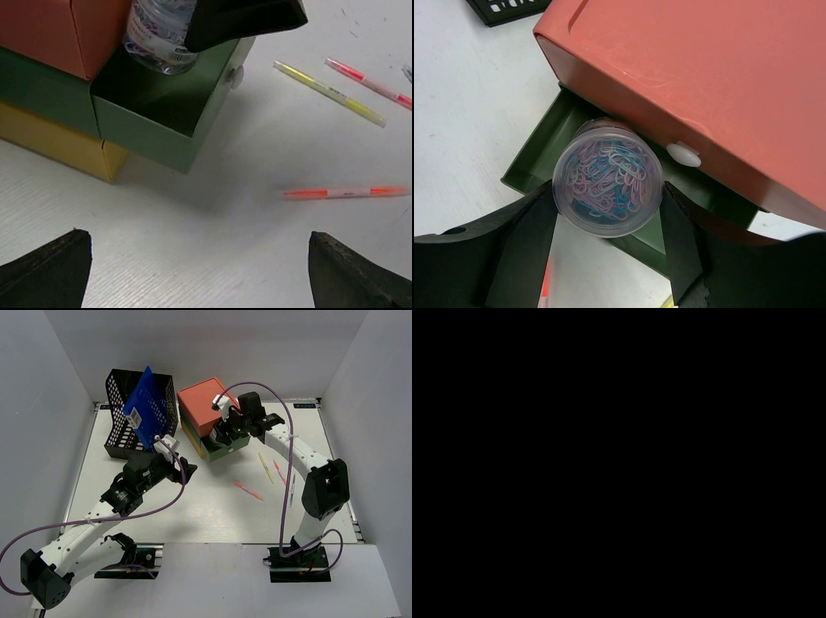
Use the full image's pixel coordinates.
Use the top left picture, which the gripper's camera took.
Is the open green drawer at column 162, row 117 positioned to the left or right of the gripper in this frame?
left
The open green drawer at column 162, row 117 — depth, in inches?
11.7
